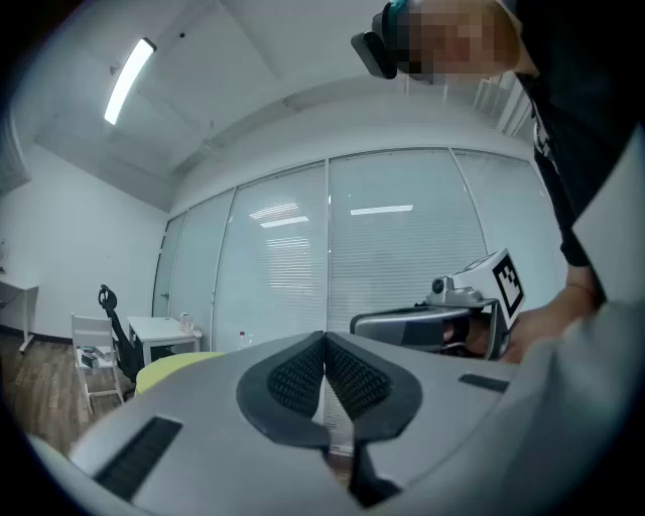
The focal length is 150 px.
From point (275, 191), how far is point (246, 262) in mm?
723

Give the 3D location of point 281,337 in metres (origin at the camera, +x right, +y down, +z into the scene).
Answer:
(-0.292, 0.588, 1.021)

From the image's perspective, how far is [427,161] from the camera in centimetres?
100.3

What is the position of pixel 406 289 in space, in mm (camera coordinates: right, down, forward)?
(530, 204, 865)

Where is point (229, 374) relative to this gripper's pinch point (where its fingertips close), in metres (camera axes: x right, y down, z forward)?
(-0.047, -0.003, -0.061)

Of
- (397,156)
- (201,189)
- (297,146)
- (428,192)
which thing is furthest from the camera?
(201,189)

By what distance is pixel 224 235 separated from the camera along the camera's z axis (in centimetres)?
144.5

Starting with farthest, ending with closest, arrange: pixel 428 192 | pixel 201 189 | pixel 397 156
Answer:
1. pixel 201 189
2. pixel 397 156
3. pixel 428 192

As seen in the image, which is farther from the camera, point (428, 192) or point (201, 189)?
point (201, 189)

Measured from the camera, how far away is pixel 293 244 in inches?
46.06

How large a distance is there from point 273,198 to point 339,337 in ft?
4.87

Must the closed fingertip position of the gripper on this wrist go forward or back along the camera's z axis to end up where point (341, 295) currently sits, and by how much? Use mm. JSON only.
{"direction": "forward", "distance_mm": 866}

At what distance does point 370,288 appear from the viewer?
3.060 ft

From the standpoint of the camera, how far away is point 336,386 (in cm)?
8.5

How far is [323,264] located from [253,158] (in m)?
1.69

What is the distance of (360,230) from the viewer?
1.04 m

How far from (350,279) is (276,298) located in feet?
1.86

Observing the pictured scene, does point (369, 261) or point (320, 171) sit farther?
point (320, 171)

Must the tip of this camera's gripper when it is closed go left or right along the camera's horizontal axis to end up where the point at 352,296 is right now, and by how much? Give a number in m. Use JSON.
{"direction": "right", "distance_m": 0.190}

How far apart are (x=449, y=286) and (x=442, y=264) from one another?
92.5 centimetres

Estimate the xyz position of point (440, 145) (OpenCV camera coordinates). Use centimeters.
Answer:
(107.9, -101.0, 97.7)

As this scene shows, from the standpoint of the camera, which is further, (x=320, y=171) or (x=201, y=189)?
(x=201, y=189)

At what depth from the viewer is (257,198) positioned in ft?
4.71

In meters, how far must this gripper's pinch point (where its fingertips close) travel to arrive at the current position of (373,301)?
0.89

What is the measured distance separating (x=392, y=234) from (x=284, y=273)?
827 millimetres

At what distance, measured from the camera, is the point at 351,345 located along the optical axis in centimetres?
8.5

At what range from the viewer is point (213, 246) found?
147.0cm
